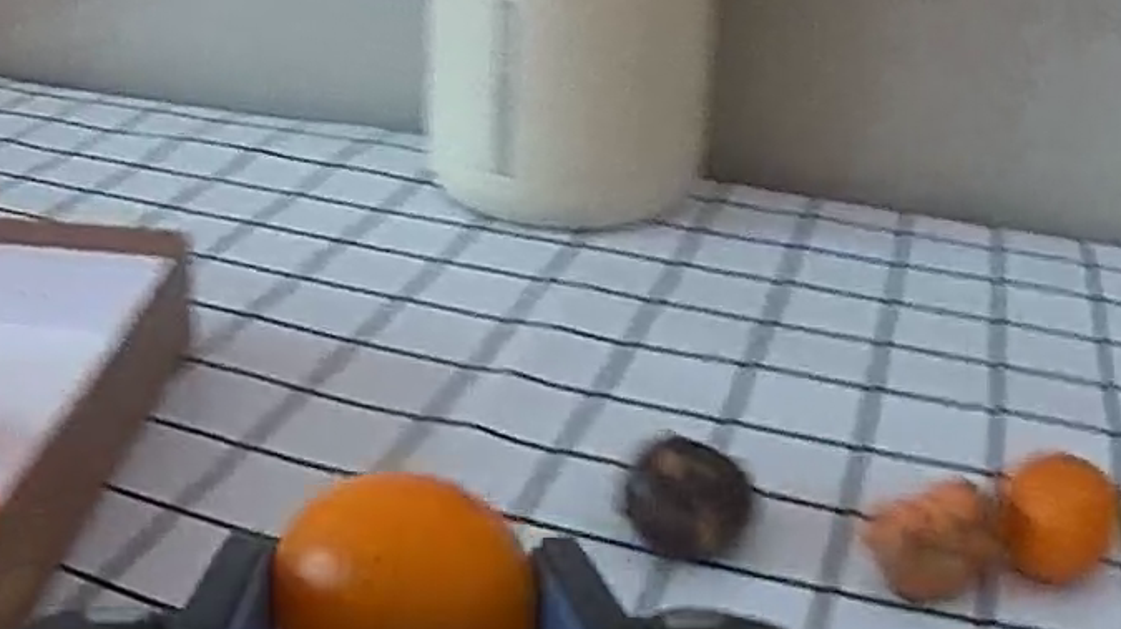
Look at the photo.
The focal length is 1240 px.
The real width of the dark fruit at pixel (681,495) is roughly 3.7 centimeters.
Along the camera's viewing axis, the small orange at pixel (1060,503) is 31.1 centimeters out.
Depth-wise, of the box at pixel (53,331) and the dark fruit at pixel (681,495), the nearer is the dark fruit.
